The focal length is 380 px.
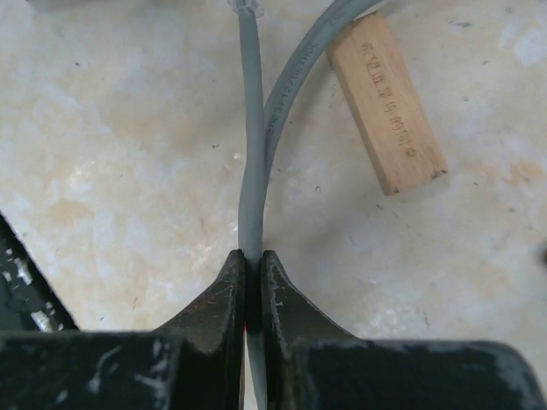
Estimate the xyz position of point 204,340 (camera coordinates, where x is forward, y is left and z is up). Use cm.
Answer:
(6.8, 1.2, -2.4)

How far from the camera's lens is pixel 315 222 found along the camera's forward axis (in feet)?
0.573

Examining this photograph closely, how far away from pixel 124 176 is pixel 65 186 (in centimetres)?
3.1

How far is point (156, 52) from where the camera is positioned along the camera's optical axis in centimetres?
18.4

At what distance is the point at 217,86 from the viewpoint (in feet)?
0.593

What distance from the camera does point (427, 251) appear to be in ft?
0.556

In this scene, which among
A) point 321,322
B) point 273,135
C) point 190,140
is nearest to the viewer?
point 321,322

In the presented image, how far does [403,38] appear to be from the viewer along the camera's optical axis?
173mm

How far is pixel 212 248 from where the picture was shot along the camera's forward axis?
179mm

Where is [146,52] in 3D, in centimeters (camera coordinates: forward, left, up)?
(18.5, 6.3, 7.5)

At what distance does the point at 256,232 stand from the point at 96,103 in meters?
0.109

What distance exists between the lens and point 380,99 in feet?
0.522

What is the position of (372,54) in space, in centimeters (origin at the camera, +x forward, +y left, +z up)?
(16.0, -4.2, 6.3)

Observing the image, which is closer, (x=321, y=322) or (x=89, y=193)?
(x=321, y=322)

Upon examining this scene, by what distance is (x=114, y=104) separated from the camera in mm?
186

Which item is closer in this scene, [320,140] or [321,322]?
[321,322]

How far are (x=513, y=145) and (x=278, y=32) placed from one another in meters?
0.117

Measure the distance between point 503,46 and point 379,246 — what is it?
0.341ft

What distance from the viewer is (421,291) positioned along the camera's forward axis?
16.9 centimetres

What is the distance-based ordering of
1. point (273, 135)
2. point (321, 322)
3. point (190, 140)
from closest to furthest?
point (321, 322) → point (273, 135) → point (190, 140)
